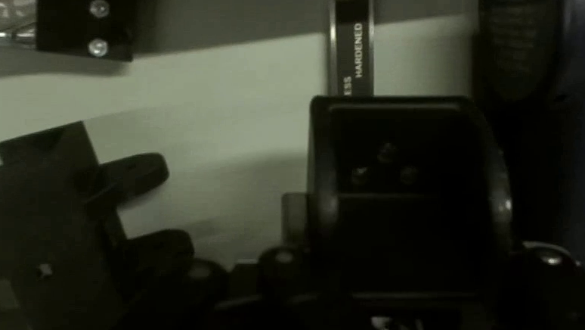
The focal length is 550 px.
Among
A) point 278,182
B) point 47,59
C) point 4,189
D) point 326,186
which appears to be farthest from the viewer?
point 278,182

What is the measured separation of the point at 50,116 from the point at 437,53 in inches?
5.84

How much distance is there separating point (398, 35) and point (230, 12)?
64mm

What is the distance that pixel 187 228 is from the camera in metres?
0.225

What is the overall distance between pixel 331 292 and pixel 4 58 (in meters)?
0.151

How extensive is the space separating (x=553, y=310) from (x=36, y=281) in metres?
0.155

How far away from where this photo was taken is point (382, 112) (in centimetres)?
14.8

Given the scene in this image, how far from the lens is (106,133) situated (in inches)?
8.12

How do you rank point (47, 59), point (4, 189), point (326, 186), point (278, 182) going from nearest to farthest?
point (326, 186) < point (4, 189) < point (47, 59) < point (278, 182)

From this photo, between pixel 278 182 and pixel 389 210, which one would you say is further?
pixel 278 182

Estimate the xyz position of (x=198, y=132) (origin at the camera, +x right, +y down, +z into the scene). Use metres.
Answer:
(-0.036, -0.013, 0.212)

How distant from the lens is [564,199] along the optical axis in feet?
0.634

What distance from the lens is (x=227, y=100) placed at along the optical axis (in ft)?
0.687

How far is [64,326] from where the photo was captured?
7.45 inches

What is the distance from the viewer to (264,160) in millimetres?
220

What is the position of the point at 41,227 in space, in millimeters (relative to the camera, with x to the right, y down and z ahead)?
(-80, 20, 176)

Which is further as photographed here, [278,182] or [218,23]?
[278,182]

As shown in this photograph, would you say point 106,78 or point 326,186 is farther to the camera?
point 106,78

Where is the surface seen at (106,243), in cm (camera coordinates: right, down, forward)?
(-6.4, 2.7, 19.1)

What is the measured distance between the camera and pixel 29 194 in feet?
0.565

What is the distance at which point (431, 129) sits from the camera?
0.488 ft

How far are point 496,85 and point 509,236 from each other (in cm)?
8.9
